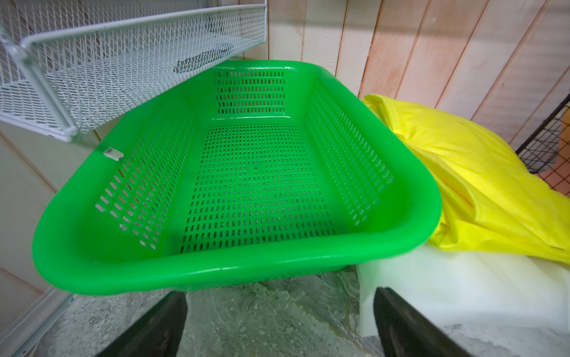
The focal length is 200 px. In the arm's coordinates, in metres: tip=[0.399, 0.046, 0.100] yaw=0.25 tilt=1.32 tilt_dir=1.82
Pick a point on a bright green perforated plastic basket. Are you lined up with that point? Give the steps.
Bright green perforated plastic basket: at (262, 182)
Spot straight below the gripper: (281, 343)
Error right in the image ≈ -0.026 m
Error up in the image ≈ 0.166 m
Image right, in the arm's axes = (cos(yaw), sin(yaw)) = (cos(0.25), sin(0.25)) = (0.969, 0.247)
Image up, in the arm's axes = (-sin(yaw), cos(yaw)) = (-0.247, 0.969)
Move = error right * image right + error up * image up = -0.026 * (0.969, 0.247) + 0.166 * (-0.247, 0.969) = (-0.066, 0.154) m
New position = tip + move = (0.399, 0.046) + (-0.066, 0.154) = (0.333, 0.200) m
Length of the move = sqrt((-0.066)^2 + 0.154^2) = 0.168 m
Lined up (within 0.02 m)? 0.168 >= 0.02, so no
